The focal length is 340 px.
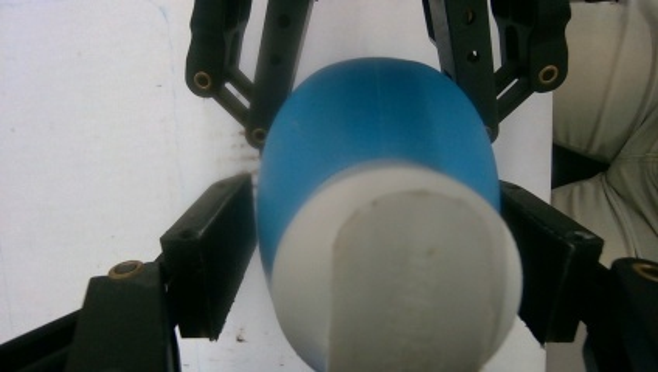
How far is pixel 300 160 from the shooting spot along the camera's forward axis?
0.264 feet

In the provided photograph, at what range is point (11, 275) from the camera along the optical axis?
306 mm

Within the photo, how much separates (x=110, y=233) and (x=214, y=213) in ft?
0.904

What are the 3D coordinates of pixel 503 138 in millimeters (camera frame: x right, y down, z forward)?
(136, -37, 261)

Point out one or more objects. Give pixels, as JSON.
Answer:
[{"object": "white cap", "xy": [404, 279]}]

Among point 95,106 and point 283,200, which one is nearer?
point 283,200

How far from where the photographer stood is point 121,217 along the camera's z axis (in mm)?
292

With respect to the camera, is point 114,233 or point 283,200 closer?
point 283,200

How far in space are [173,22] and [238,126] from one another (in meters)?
0.100

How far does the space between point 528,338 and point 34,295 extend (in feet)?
1.428

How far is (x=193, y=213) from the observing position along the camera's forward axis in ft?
0.256

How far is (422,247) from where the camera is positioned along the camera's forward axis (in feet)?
0.198

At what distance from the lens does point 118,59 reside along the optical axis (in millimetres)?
279

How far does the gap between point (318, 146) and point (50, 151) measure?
1.056ft

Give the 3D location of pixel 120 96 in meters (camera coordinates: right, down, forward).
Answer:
(-0.176, -0.076, 0.282)

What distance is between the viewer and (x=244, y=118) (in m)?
0.112

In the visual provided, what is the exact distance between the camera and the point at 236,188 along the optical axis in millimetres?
90

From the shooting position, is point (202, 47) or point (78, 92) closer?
point (202, 47)
